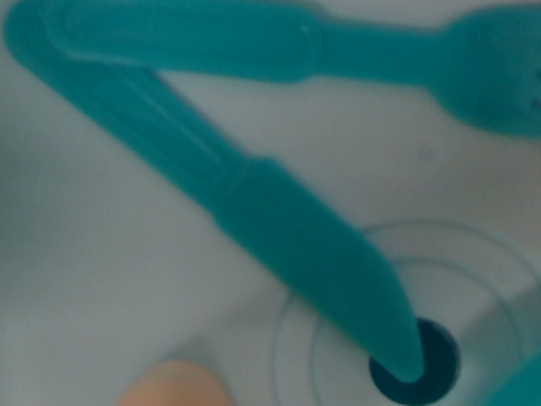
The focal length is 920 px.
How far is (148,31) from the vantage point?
0.596ft

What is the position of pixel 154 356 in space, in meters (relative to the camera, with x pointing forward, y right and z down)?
(0.187, -0.024, 0.031)

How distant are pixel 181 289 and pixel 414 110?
0.058m

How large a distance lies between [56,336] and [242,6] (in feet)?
0.246

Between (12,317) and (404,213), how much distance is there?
8.2cm

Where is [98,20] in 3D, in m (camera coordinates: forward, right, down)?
(0.181, -0.033, -0.035)

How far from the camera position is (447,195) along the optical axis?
18.7cm

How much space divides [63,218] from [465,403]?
9.0cm

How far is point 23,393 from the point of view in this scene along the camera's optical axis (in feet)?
0.610

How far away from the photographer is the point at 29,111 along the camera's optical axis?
0.605 ft

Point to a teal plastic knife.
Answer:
[236, 203]

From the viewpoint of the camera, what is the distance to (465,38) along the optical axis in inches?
7.21

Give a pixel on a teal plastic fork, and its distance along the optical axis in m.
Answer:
(342,50), 0.183 m

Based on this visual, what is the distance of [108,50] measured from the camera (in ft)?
0.595

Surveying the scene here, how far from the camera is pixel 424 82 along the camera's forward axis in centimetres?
18.4

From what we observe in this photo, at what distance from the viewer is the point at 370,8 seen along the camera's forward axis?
18.5cm
